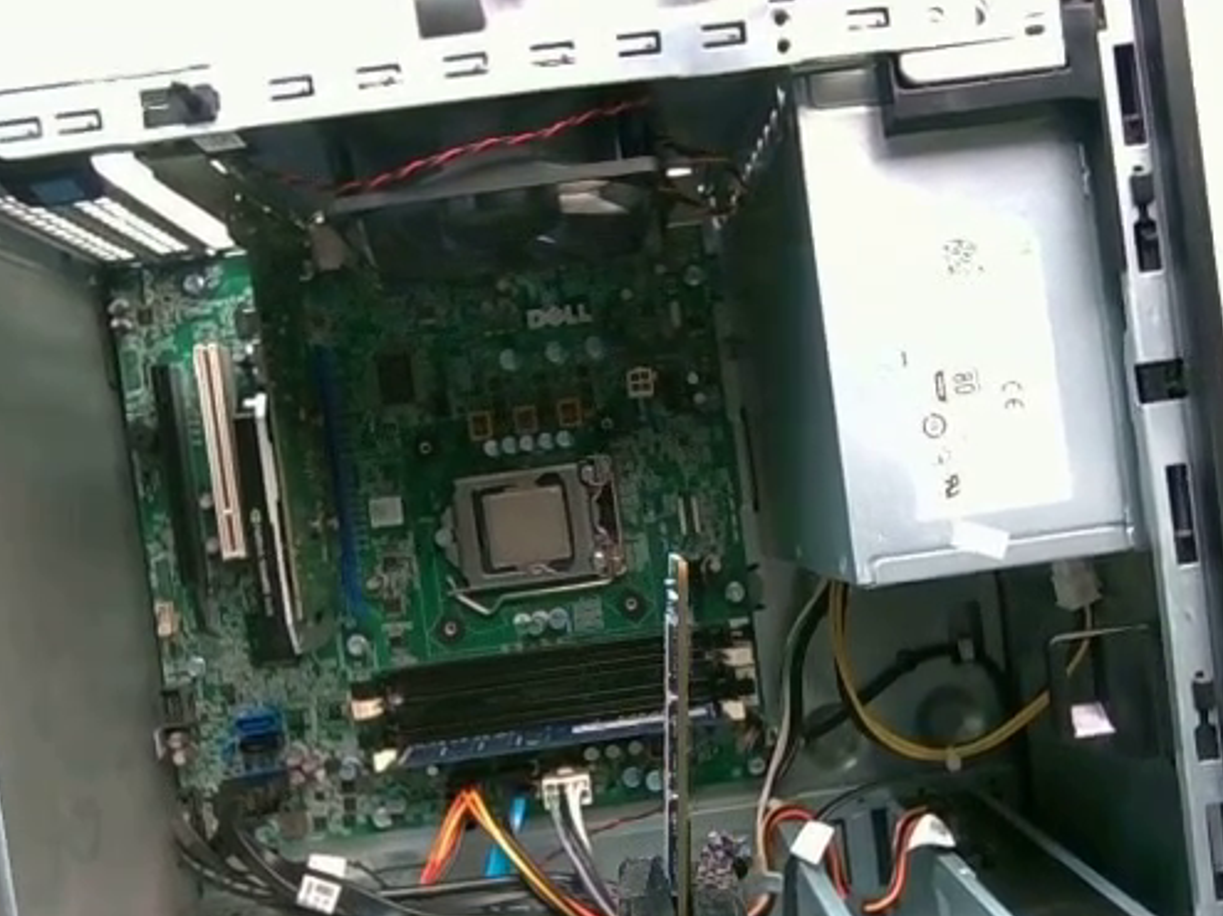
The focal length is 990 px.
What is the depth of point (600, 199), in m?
0.30
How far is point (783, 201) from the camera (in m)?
0.29
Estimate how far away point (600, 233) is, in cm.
33.1
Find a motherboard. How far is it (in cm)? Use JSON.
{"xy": [417, 491], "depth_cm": 40.6}
